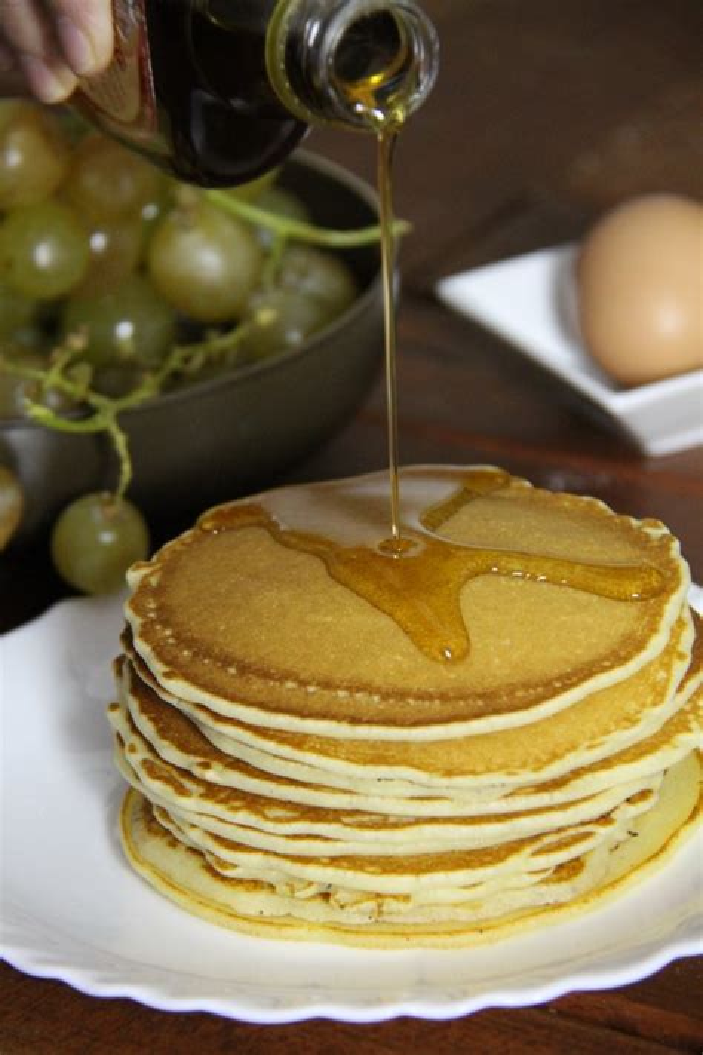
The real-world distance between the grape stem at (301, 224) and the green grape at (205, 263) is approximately 4.6 cm.
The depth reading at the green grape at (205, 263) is 55.7 cm.
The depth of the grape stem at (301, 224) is 59.3 cm.
